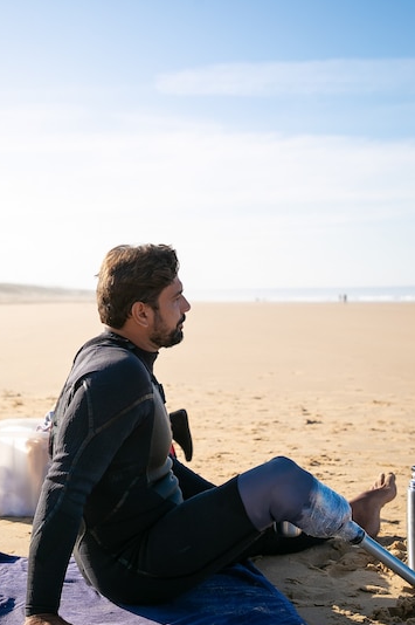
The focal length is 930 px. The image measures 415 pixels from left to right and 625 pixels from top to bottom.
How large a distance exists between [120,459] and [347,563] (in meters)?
1.86

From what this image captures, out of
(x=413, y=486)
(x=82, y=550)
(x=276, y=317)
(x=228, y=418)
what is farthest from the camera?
(x=276, y=317)

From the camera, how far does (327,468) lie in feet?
23.0

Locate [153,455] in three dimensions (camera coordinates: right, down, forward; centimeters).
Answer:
(-20, 53, 343)

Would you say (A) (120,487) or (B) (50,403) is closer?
(A) (120,487)

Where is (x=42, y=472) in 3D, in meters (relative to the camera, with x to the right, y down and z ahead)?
(-0.94, 0.91, 5.28)

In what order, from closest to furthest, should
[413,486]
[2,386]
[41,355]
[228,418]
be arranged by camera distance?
[413,486] → [228,418] → [2,386] → [41,355]

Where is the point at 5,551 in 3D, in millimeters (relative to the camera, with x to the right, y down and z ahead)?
(-1077, 1273, 4906)

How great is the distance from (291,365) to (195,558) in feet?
39.8

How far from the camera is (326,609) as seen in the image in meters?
4.05

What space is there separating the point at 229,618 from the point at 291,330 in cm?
2264

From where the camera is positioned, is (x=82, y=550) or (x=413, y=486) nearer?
(x=82, y=550)

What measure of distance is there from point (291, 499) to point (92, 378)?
0.81 meters

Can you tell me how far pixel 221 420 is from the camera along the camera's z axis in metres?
9.50

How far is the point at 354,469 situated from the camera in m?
6.95

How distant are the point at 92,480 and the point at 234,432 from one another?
18.6ft

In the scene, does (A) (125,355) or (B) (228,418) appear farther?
(B) (228,418)

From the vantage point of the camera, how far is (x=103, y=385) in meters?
3.20

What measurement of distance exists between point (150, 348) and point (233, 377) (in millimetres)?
10189

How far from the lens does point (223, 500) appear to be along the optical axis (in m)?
3.26

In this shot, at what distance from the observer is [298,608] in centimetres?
408

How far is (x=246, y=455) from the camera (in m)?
7.48

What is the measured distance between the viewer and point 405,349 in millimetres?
18229
